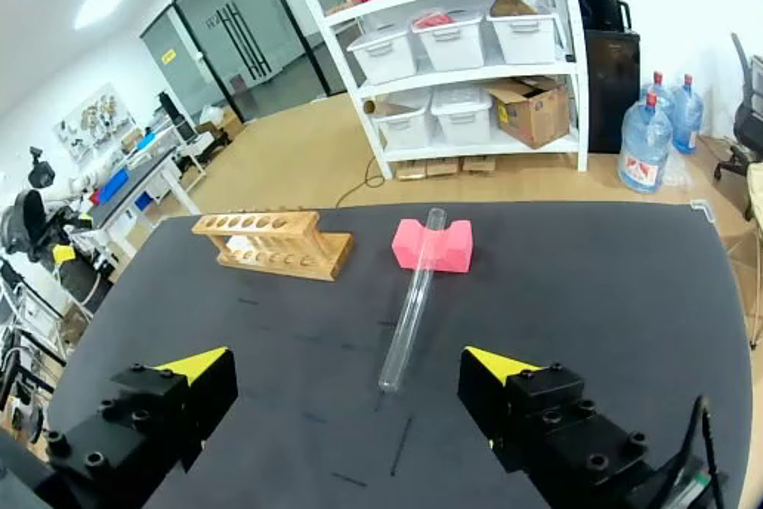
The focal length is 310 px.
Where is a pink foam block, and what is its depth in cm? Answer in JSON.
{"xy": [454, 246], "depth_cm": 30.3}
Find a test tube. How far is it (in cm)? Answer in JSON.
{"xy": [401, 345], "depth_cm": 27.5}
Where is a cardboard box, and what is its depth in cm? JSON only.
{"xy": [533, 113], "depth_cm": 116.9}
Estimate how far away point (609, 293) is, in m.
0.233
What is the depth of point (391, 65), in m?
1.294
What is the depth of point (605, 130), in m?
1.197
